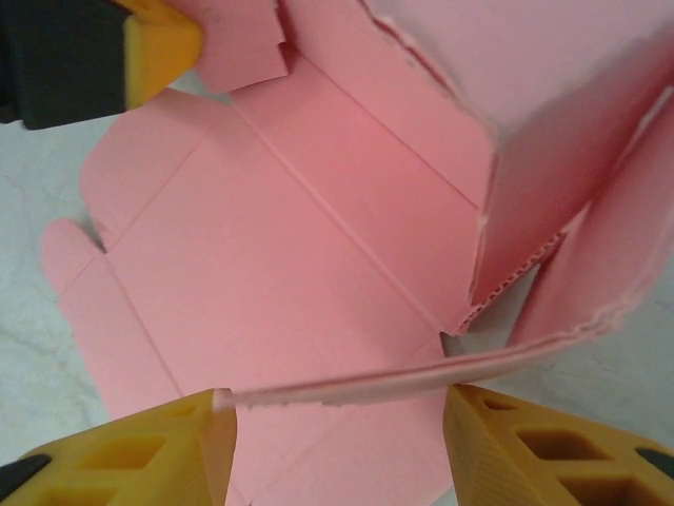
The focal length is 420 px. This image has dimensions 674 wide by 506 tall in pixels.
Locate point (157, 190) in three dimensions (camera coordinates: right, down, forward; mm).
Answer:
(-91, -33, 214)

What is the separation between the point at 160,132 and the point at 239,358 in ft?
0.424

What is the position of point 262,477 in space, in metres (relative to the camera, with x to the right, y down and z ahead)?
(-0.027, 0.087, 0.161)

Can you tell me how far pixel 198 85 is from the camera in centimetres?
21.6

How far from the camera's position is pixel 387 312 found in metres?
0.156

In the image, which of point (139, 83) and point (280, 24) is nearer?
point (139, 83)

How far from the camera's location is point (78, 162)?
0.807ft

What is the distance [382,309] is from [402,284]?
1.2 cm

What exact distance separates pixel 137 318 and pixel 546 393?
0.178 m

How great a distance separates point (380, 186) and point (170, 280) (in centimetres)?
11.0

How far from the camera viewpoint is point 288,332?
0.170 m

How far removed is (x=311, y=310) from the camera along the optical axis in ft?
0.550

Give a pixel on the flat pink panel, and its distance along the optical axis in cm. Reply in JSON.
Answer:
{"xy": [274, 253], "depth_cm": 18.0}

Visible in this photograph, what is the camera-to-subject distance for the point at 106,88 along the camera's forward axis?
144 millimetres

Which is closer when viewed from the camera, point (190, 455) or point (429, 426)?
point (190, 455)

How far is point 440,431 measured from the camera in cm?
14.0

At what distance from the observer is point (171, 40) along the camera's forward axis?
0.148 metres
